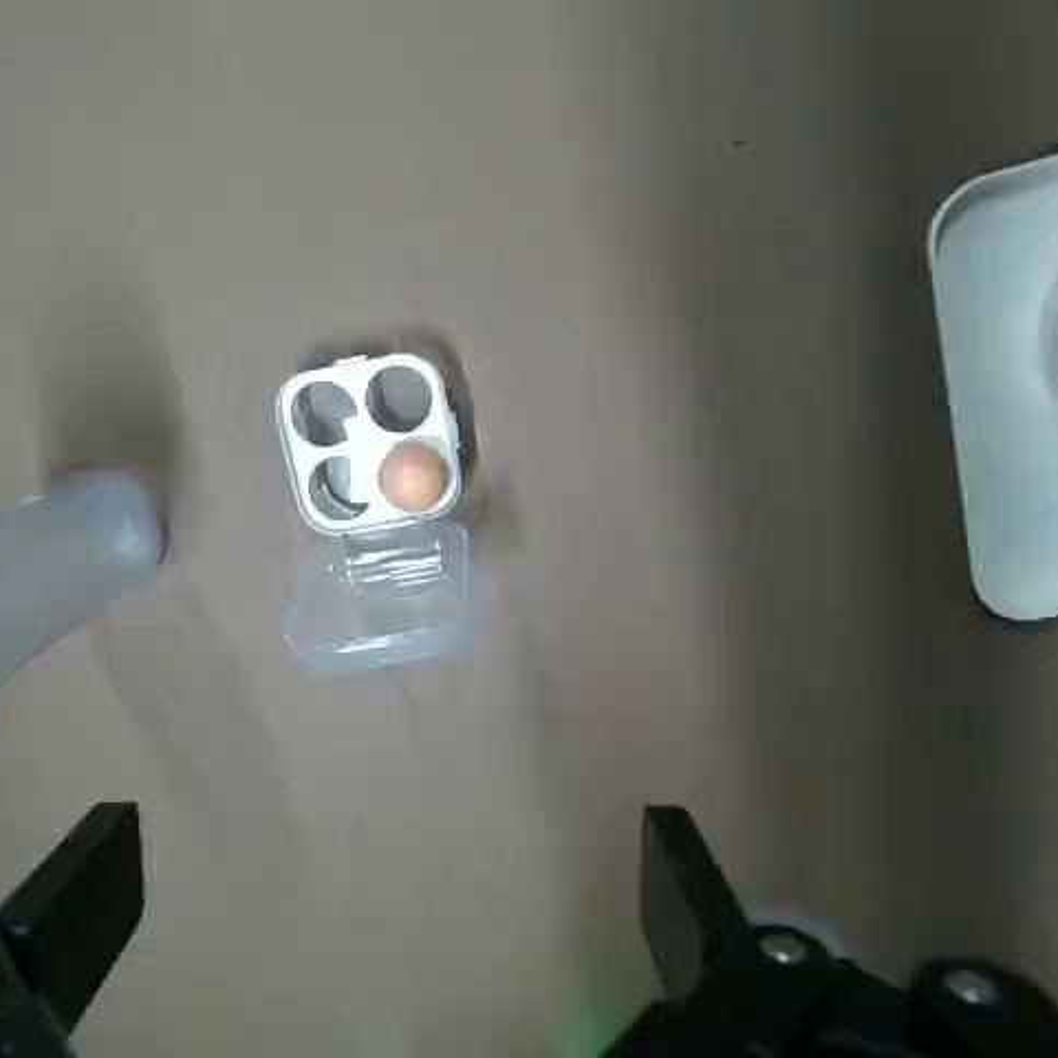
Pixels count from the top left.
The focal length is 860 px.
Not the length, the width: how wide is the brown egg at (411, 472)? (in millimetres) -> 39 mm
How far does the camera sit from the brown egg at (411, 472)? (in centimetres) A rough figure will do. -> 50 cm
